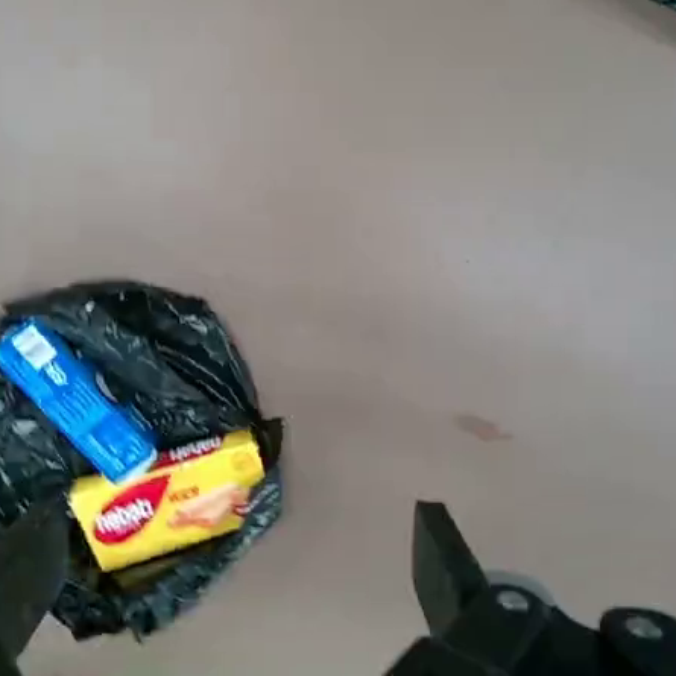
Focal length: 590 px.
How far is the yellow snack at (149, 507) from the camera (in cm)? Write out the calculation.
Real span ≈ 19.8 cm
Edge pixels: (82, 530), (262, 470)
Span in the image = sqrt((262 - 82)^2 + (530 - 470)^2) = 190 px
Distance from the camera = focal length * real span / span in the image = 590 * 19.8 / 190 = 61.5 cm
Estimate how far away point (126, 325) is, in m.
0.575
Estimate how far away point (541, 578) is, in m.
0.711
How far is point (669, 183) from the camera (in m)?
0.627
